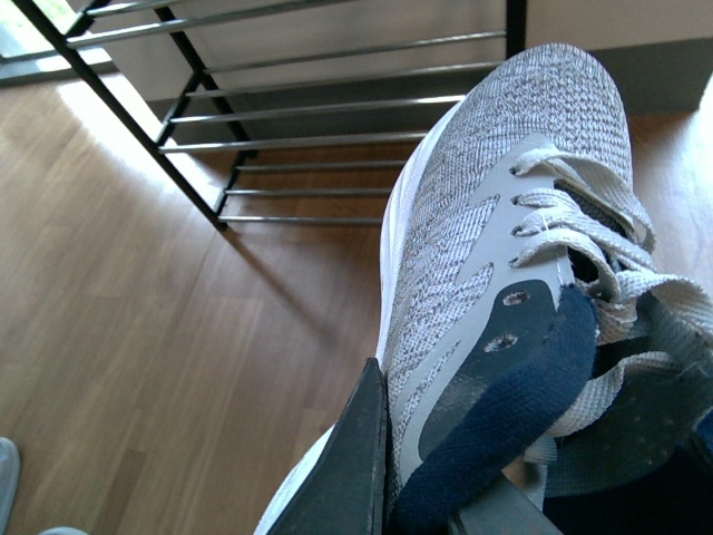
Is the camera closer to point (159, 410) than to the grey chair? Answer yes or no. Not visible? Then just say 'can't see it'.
can't see it

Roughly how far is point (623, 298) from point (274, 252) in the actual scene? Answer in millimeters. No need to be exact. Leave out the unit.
708

